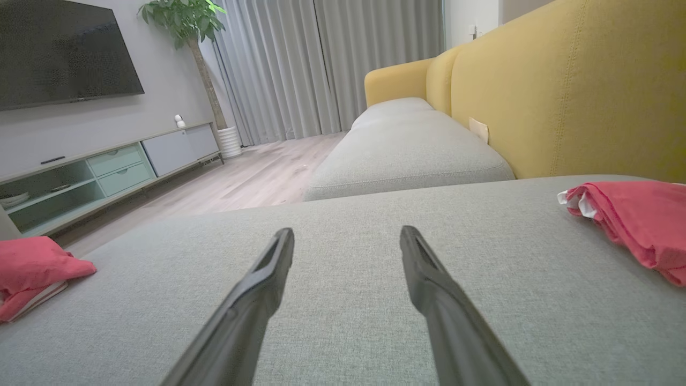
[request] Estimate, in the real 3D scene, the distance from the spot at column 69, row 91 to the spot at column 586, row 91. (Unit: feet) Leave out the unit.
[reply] 9.7
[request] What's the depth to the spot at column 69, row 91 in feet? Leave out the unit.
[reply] 6.2
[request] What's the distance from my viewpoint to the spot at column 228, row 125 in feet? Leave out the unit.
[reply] 12.5
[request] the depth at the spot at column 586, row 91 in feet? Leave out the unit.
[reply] 1.5
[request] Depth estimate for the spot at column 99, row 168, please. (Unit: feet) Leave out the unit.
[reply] 6.0
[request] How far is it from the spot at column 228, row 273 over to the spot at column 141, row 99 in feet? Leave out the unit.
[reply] 10.3
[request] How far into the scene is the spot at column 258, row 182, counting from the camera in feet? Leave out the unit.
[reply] 7.0
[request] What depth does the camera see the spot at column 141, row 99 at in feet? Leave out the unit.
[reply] 8.4
